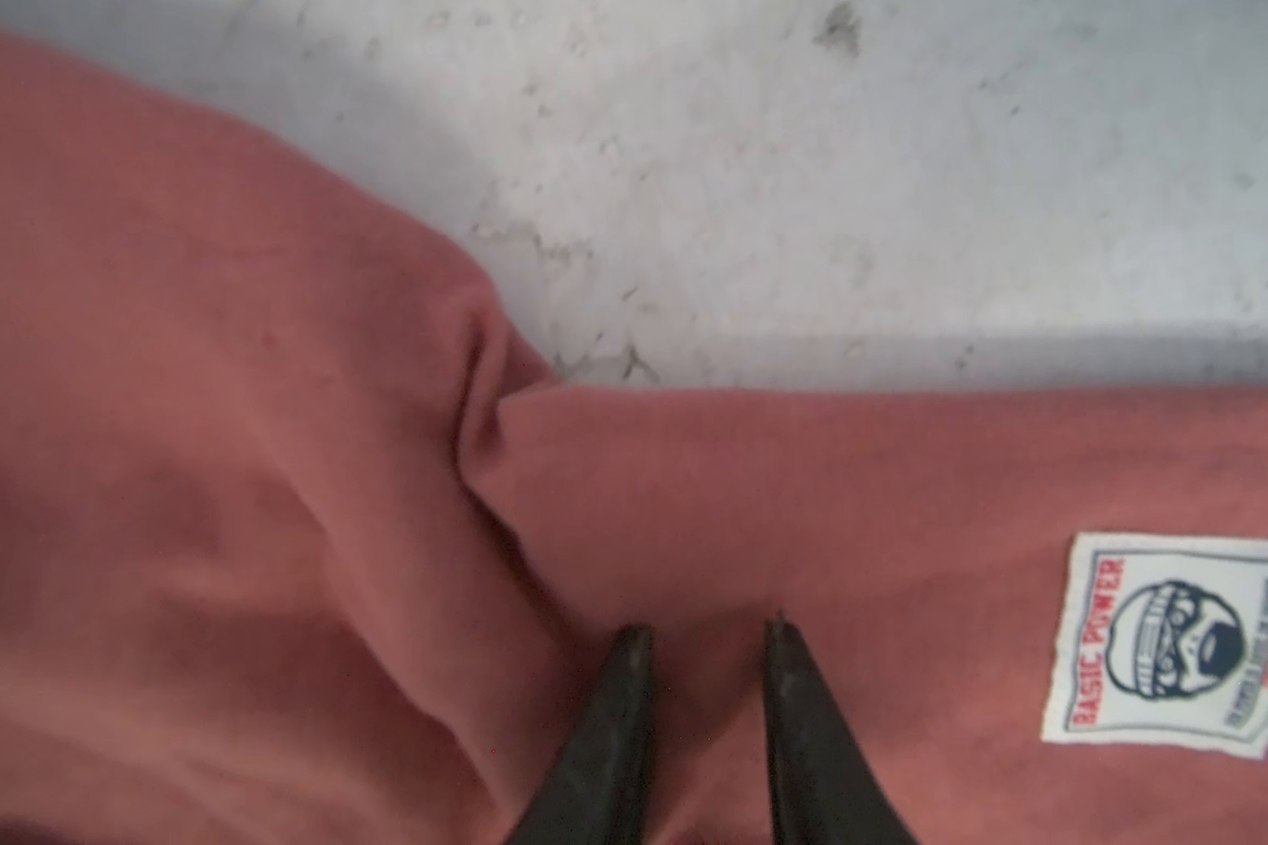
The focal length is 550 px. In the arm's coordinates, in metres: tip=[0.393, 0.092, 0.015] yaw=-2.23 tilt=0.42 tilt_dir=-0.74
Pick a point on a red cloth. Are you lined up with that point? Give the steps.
Red cloth: pixel (254, 542)
Going straight down, the gripper lands at: (707, 662)
Offset right in the image ≈ -0.073 m
Offset up in the image ≈ 0.022 m
Image right, in the arm's axes = (cos(yaw), sin(yaw)) = (cos(-2.23), sin(-2.23)) = (-0.612, -0.790)
Image up, in the arm's axes = (-sin(yaw), cos(yaw)) = (0.790, -0.612)
Move = offset right · image right + offset up · image up = -0.073 · (-0.612, -0.790) + 0.022 · (0.790, -0.612) = (0.062, 0.044) m
New position = tip + move = (0.393, 0.092) + (0.062, 0.044) = (0.455, 0.136) m
Distance to move = √(0.062² + 0.044²) = 0.076 m
Lined up (within 0.02 m)? 0.076 ≥ 0.02, so no
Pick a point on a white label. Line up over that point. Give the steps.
White label: pixel (1182, 643)
Going straight down, the gripper lands at: (707, 662)
Offset right in the image ≈ 0.082 m
Offset up in the image ≈ 0.004 m
Image right, in the arm's axes = (cos(yaw), sin(yaw)) = (cos(-2.23), sin(-2.23)) = (-0.612, -0.790)
Image up, in the arm's axes = (-sin(yaw), cos(yaw)) = (0.790, -0.612)
Move = offset right · image right + offset up · image up = 0.082 · (-0.612, -0.790) + 0.004 · (0.790, -0.612) = (-0.047, -0.067) m
New position = tip + move = (0.393, 0.092) + (-0.047, -0.067) = (0.346, 0.025) m
Distance to move = √((-0.047)² + (-0.067)²) = 0.082 m
Lined up before moving (within 0.02 m)? 0.082 ≥ 0.02, so no
